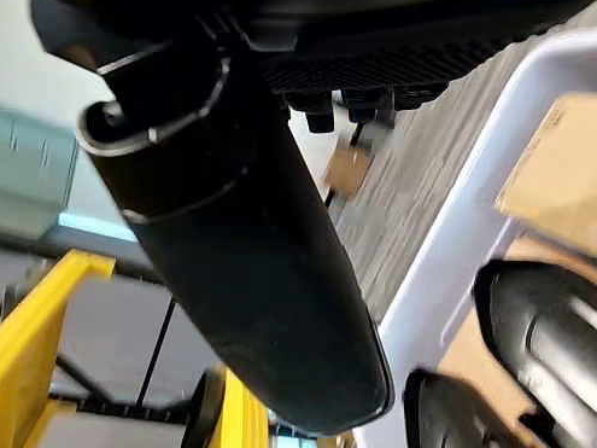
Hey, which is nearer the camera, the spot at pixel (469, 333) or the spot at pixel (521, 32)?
spot at pixel (521, 32)
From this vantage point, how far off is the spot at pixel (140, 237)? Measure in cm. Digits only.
6.8
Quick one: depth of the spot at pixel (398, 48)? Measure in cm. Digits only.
6.1
